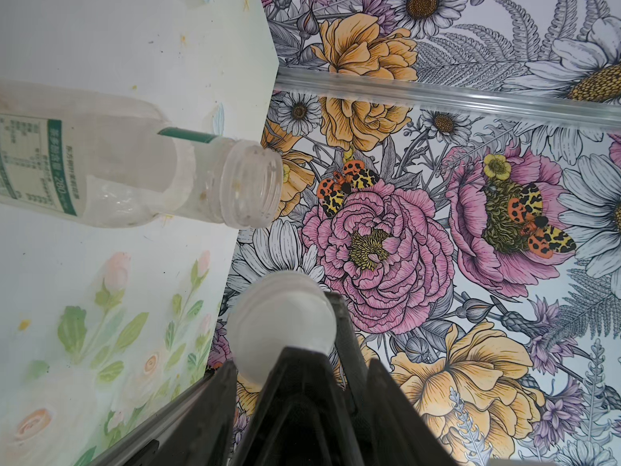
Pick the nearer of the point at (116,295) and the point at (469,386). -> point at (116,295)
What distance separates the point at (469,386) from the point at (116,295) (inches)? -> 26.3
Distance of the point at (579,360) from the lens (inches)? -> 22.3
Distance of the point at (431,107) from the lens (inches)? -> 26.2
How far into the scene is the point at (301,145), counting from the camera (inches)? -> 27.6
